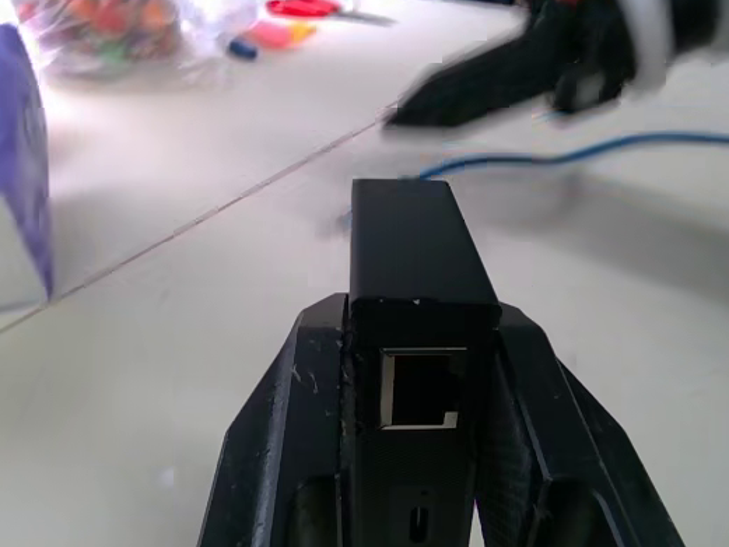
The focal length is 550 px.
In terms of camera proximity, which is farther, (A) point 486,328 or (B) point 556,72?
(B) point 556,72

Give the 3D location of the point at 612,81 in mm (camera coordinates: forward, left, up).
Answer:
(193, -87, 67)

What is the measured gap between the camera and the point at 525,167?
0.893 feet

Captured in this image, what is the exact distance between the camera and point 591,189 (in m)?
0.258

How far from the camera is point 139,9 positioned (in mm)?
350

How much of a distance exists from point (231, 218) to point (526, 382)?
0.620 feet

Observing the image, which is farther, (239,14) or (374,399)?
(239,14)

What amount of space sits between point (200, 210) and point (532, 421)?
204 millimetres

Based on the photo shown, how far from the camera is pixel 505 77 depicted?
19.9cm

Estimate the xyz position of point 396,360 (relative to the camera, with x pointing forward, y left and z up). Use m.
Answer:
(0.074, -0.004, -0.012)

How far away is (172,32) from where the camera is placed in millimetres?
374

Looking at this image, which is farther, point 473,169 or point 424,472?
point 473,169

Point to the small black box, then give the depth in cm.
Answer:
(412, 347), 7.3 cm

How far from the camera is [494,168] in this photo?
268 mm

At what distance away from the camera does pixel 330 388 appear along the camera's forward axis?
0.212ft

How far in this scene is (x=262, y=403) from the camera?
67 mm

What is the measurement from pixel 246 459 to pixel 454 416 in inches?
1.18
